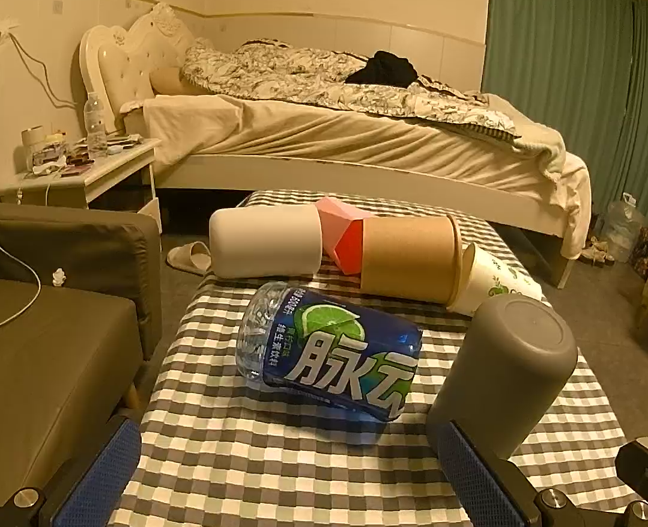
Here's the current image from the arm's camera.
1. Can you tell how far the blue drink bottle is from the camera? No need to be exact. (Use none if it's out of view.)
210 mm.
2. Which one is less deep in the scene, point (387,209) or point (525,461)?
Point (525,461).
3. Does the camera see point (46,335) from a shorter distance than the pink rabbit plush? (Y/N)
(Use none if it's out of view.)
none
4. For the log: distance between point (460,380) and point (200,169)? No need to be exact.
1317 mm.
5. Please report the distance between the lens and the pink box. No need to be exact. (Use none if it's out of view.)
371 mm.
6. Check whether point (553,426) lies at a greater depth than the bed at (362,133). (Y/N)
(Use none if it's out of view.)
N.
